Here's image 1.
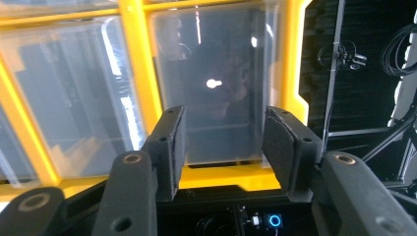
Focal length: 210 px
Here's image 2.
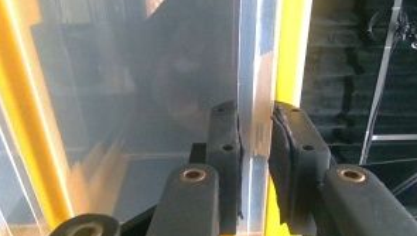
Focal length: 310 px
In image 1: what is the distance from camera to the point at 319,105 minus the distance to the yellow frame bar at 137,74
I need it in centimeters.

Roughly 184.4 centimeters.

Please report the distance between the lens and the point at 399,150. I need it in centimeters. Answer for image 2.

Roughly 197.1 centimeters.

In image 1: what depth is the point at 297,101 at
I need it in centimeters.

Roughly 14.1 centimeters.

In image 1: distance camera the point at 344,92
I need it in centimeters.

Roughly 194.2 centimeters.

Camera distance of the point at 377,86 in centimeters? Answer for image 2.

Roughly 189.7 centimeters.

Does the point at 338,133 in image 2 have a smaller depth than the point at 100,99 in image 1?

No.

